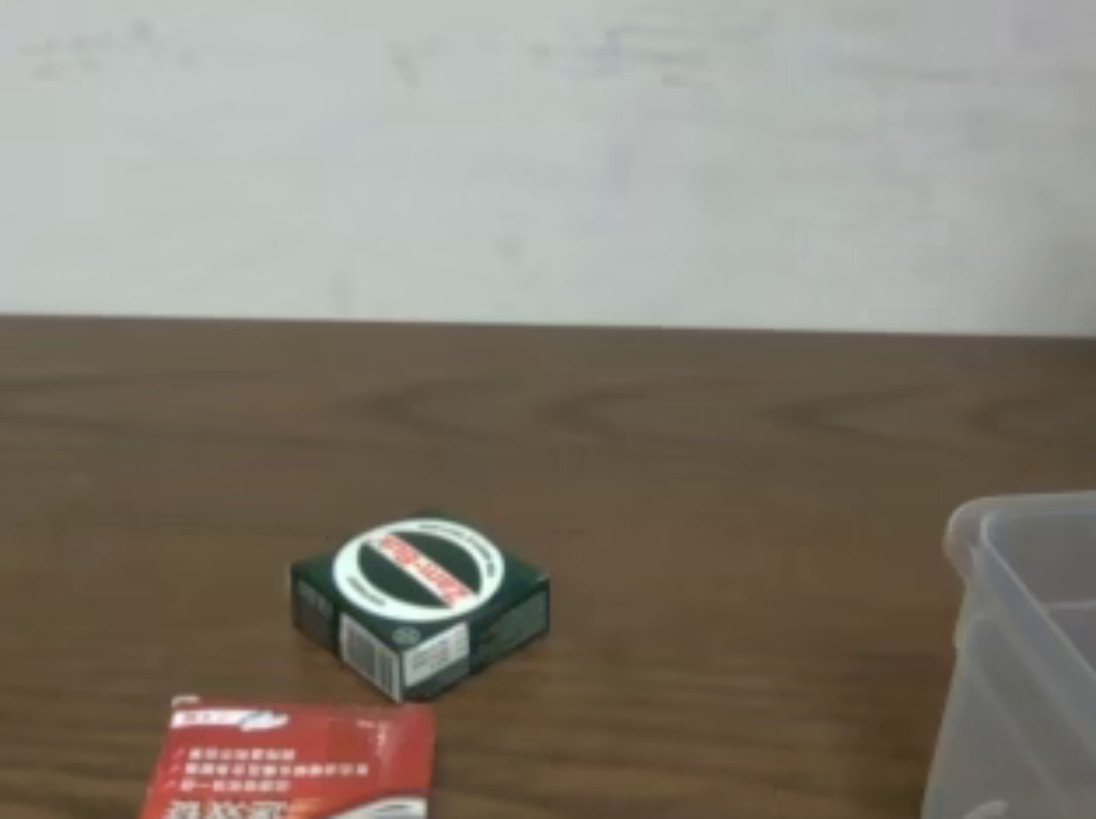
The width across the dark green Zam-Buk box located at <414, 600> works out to 6.7 centimeters.
